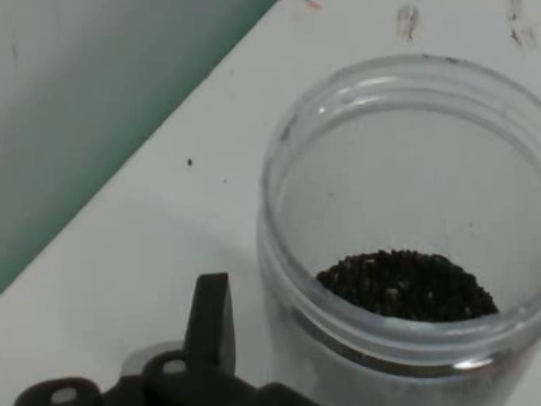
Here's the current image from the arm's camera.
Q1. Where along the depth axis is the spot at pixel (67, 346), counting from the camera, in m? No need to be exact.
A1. The spot at pixel (67, 346) sits about 0.34 m away.

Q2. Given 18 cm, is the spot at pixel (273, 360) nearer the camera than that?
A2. no

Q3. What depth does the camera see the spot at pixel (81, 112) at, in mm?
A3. About 566 mm.

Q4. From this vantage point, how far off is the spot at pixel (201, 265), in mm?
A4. 350 mm from the camera.

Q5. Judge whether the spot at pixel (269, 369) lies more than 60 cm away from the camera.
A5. no

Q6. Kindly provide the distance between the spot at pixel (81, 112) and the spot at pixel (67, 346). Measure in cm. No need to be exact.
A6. It's about 26 cm.

